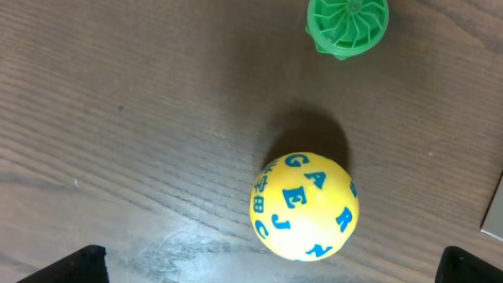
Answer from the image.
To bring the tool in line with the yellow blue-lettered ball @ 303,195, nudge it right.
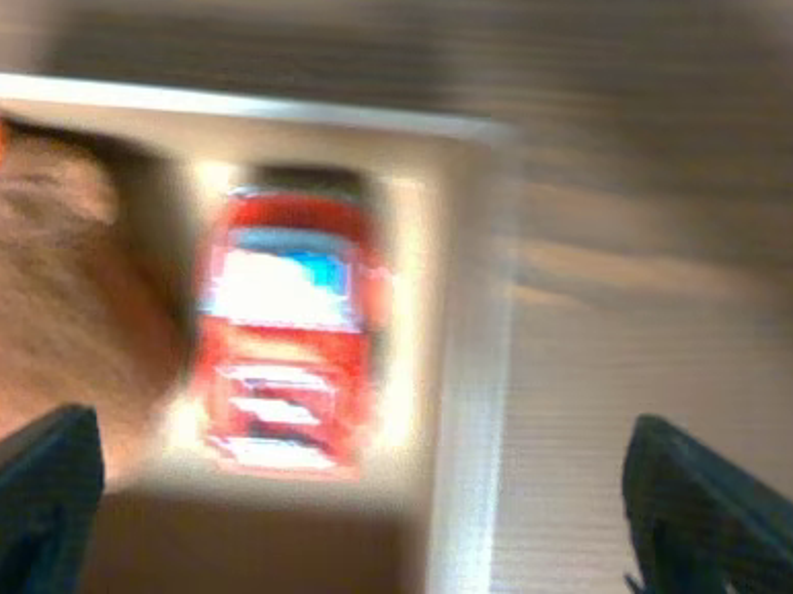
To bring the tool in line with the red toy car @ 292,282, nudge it left.
